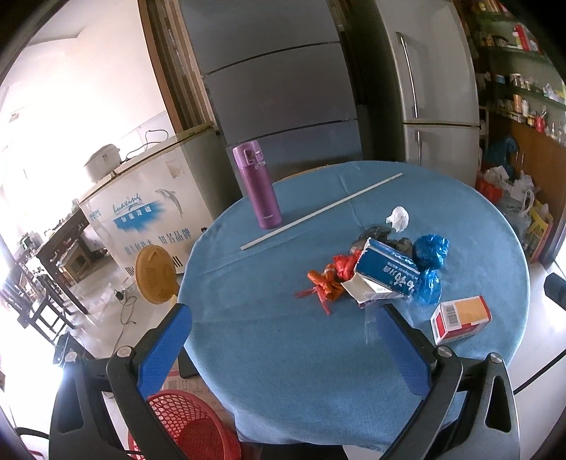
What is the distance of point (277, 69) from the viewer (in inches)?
24.99

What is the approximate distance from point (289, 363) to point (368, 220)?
14.11 inches

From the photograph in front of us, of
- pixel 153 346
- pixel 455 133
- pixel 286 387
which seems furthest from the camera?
pixel 455 133

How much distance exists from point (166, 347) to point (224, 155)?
1493mm

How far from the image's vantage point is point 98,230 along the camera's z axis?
1.16 m

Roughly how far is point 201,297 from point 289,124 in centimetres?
70.9

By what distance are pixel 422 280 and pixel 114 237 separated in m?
1.68

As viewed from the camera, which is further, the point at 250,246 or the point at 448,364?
the point at 250,246

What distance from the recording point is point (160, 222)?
112.6 cm

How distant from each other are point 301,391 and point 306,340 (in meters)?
0.08

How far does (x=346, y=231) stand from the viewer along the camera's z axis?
47.2 centimetres

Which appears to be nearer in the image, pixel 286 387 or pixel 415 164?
pixel 286 387

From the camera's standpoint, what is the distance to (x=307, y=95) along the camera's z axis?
697mm

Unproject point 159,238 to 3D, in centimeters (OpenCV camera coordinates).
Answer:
(-76.2, -2.2, 119.3)

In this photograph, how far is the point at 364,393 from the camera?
21.3 cm

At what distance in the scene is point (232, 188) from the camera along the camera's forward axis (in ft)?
4.65

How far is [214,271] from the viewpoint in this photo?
476 mm

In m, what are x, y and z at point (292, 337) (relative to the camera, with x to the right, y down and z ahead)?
(0.013, 0.144, 0.309)

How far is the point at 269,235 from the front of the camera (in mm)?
532

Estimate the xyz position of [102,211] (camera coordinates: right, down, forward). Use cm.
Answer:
(-120.2, -20.7, 106.7)

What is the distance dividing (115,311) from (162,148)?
4.419 feet

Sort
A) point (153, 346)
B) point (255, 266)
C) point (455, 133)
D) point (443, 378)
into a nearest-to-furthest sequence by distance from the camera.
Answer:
point (443, 378) → point (153, 346) → point (255, 266) → point (455, 133)

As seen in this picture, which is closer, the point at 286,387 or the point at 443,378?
the point at 443,378
